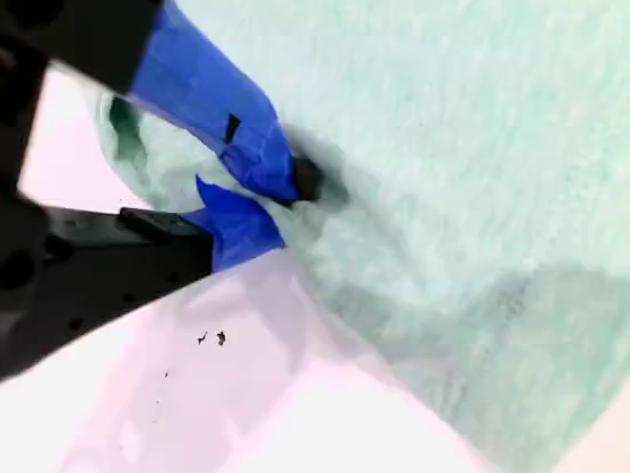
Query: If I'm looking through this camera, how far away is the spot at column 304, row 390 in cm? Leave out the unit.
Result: 13.9
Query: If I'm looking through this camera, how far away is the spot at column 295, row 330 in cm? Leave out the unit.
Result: 14.2
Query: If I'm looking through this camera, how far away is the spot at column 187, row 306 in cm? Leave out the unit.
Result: 16.6
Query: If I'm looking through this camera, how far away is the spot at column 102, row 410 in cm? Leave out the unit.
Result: 18.4
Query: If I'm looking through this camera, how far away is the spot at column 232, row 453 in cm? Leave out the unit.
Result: 15.1
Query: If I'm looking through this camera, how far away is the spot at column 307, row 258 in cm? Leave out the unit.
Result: 12.7
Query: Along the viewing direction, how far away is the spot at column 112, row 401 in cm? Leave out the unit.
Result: 18.1
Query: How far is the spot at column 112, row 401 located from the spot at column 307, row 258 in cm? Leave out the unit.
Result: 10.4
